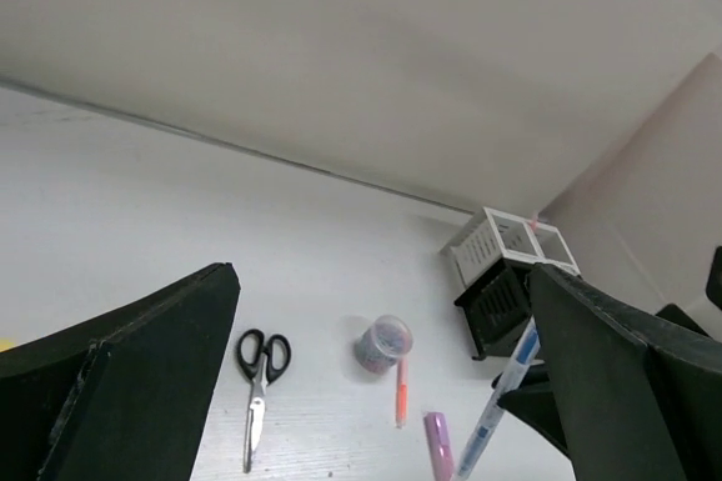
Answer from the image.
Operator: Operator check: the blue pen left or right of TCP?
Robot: From the hand's current position, the blue pen is to the right.
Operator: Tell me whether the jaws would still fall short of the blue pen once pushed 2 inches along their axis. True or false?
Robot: False
